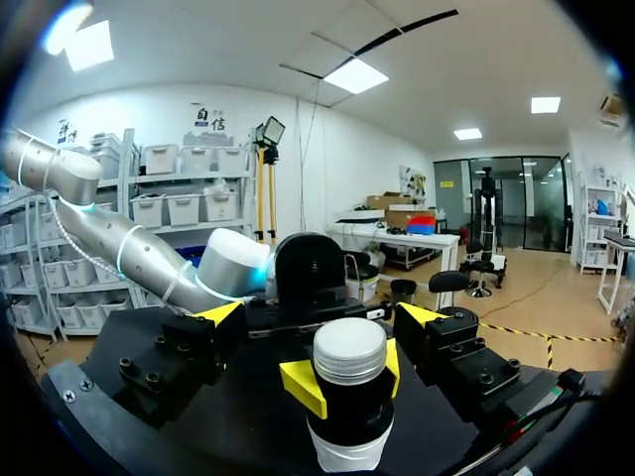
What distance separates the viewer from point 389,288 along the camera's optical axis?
229.0cm

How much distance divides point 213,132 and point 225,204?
3.075ft

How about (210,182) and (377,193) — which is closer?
(210,182)

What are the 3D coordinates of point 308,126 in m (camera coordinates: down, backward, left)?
(-1.392, -2.361, 0.190)

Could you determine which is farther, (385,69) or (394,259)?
(394,259)

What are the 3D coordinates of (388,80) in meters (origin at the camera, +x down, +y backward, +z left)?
(-1.803, -1.824, -0.751)

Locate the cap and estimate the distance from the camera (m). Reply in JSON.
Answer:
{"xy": [349, 349], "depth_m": 0.089}

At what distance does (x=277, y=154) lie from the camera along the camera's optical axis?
68.45 inches

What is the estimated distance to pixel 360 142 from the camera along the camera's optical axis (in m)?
2.883

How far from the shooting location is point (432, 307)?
1714 millimetres

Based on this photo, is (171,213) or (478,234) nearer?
(171,213)

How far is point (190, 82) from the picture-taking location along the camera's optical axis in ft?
4.768

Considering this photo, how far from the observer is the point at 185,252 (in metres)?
1.589

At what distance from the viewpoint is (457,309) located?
1.036 meters

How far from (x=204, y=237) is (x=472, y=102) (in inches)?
145.59

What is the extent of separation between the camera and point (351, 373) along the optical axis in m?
0.085

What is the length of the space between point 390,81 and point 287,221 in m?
2.077

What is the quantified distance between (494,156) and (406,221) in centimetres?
305.9
